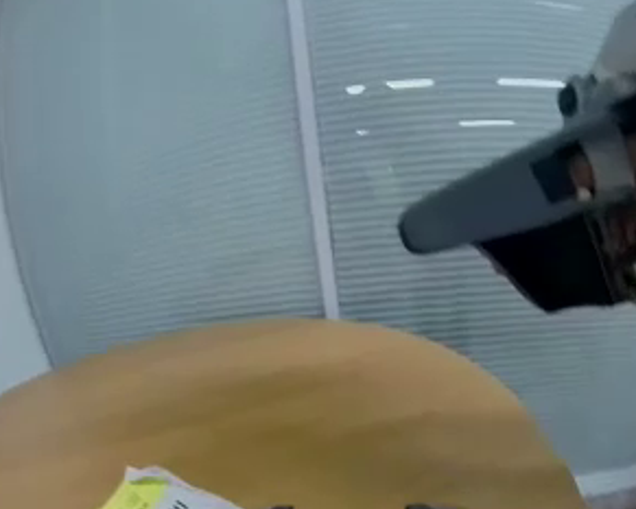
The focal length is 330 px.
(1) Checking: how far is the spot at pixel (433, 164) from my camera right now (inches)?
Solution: 29.5 in or so.
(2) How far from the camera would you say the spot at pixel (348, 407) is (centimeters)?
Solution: Around 33.7 cm.
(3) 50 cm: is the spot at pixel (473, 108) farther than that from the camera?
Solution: Yes.
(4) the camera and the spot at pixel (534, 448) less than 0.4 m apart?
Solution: Yes.
